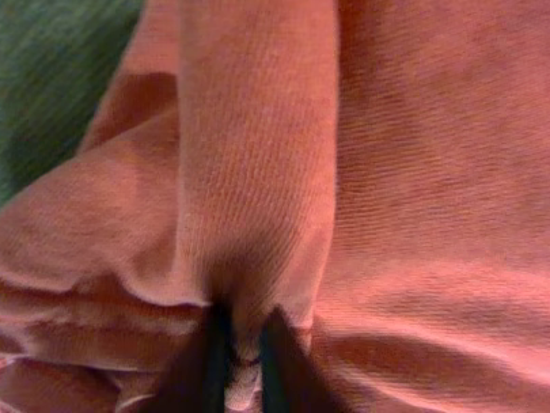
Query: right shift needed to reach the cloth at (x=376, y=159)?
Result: yes
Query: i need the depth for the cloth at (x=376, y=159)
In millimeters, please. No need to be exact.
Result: 82 mm
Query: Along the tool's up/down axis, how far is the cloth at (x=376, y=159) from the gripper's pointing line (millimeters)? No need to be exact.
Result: up by 38 mm
